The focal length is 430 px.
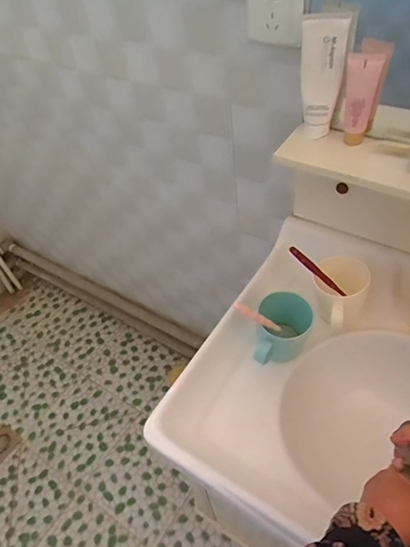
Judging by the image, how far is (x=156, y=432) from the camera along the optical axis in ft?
1.967

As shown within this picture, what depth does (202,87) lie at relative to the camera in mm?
749

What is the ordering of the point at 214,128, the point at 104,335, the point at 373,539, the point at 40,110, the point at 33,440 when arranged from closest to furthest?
the point at 373,539
the point at 214,128
the point at 40,110
the point at 33,440
the point at 104,335

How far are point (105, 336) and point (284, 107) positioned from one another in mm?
1283

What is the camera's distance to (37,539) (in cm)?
127.1

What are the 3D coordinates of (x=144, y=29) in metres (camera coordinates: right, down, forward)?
(-0.103, -0.416, 0.731)

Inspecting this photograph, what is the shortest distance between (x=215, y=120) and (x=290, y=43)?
209mm

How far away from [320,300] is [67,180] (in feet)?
2.868

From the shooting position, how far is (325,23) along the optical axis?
0.545m

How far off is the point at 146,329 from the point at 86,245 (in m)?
0.387

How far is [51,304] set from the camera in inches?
73.76

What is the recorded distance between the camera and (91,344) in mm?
1704

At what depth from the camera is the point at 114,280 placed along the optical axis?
153.8cm

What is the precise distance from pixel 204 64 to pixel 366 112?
0.287m

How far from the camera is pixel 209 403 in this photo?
0.649 metres

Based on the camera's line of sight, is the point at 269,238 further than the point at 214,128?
Yes

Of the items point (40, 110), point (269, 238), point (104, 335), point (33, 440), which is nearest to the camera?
point (269, 238)

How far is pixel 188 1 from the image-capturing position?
65.9 centimetres

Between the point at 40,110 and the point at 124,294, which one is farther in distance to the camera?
the point at 124,294

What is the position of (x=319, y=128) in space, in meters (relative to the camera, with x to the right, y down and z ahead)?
(0.165, -0.209, 0.618)

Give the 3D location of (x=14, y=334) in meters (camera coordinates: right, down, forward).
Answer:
(-0.795, 0.257, 1.793)

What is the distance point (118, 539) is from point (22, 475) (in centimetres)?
40.9

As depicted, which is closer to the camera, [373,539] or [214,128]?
[373,539]
